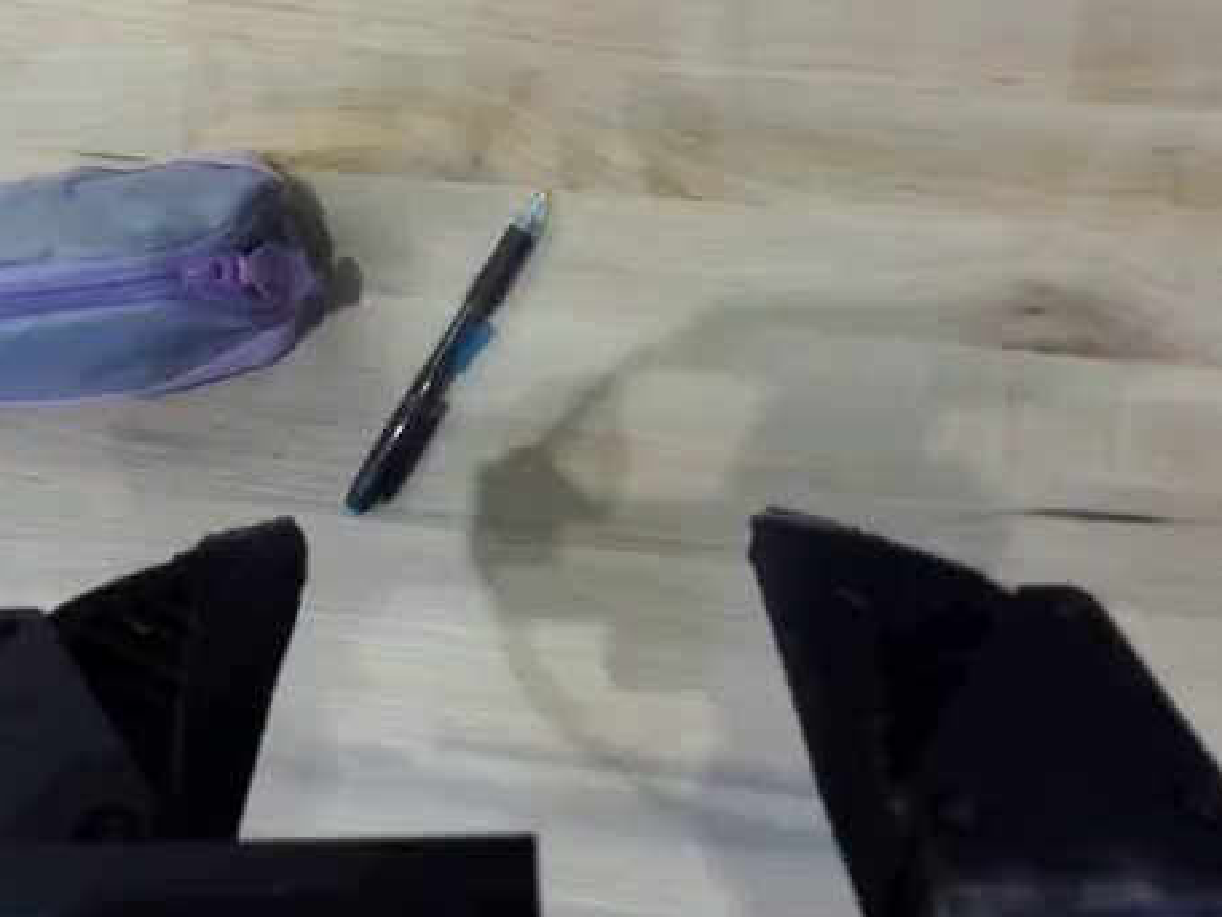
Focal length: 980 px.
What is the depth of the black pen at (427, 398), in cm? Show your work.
Physical size: about 14.2 cm
Edges: (361, 509), (548, 197)
Size in pixels = sqrt((548 - 361)^2 + (509 - 197)^2) = 364 px
Depth = focal length * physical size / size in pixels = 980 * 14.2 / 364 = 38.2 cm
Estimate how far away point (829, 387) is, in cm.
37.1
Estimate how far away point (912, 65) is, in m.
0.361
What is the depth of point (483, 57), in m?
0.379
